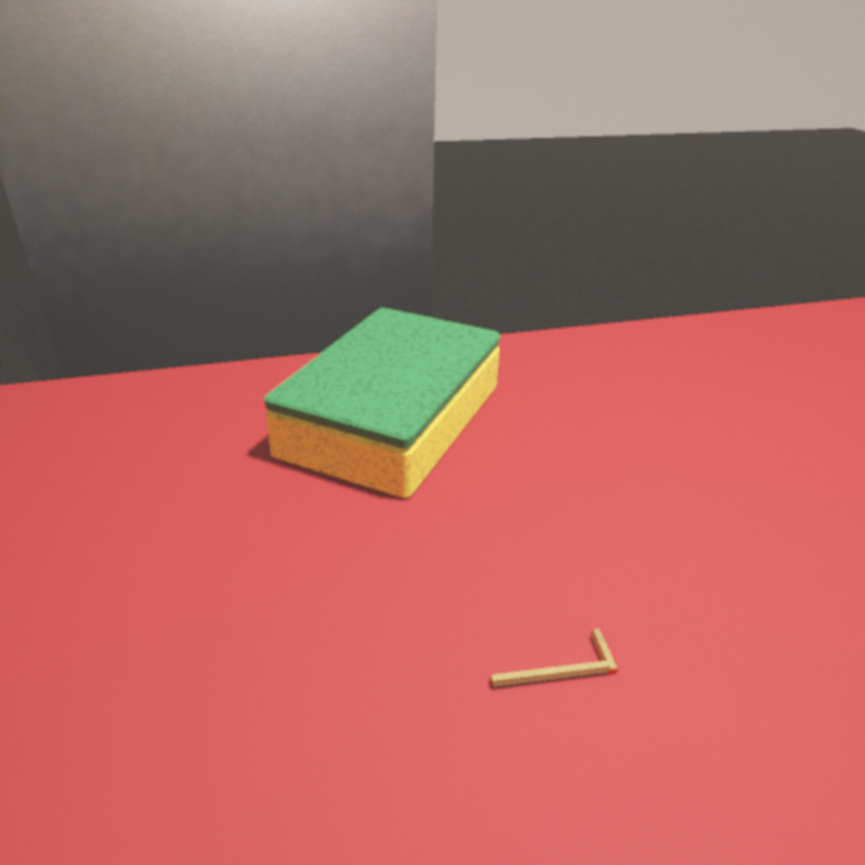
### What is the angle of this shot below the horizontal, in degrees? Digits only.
34

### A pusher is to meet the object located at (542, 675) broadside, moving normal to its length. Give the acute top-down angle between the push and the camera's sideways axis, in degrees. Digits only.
80

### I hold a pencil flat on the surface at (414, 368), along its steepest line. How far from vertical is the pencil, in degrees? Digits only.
90

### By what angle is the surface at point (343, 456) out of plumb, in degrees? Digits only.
0

